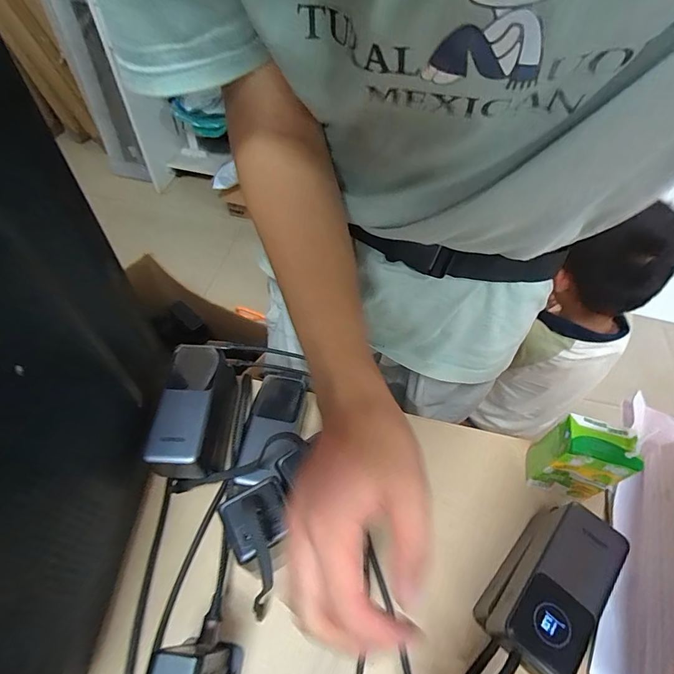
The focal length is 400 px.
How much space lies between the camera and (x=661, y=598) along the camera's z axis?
36.4 centimetres

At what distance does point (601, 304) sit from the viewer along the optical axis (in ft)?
2.242

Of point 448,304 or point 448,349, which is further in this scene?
point 448,349

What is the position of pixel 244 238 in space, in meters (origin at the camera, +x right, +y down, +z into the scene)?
(-0.412, -0.440, 1.797)

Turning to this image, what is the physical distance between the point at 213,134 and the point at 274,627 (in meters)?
1.815

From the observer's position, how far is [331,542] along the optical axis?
204 mm

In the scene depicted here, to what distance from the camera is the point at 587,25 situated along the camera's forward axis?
160 mm

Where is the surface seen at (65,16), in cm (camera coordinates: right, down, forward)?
(-99.7, -117.5, 147.8)

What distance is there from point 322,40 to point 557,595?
0.416 metres

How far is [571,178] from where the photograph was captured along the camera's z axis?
0.230 metres

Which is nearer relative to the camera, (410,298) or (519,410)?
(410,298)

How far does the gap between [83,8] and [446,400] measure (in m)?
1.784

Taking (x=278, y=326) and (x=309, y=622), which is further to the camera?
(x=278, y=326)

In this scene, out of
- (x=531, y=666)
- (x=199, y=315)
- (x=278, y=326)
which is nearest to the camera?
(x=531, y=666)

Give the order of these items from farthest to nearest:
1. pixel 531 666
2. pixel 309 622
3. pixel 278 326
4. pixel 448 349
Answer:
pixel 278 326 → pixel 448 349 → pixel 531 666 → pixel 309 622

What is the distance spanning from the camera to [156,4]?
0.705 ft

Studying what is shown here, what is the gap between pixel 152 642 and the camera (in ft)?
1.203

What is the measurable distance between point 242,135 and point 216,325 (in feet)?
3.589

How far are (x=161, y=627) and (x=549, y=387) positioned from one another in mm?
786

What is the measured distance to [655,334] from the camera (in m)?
1.554

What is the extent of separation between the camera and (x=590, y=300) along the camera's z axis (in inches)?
27.30

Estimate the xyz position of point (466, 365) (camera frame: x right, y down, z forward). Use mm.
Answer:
(149, 33, 466)

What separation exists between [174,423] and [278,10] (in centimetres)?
33.1
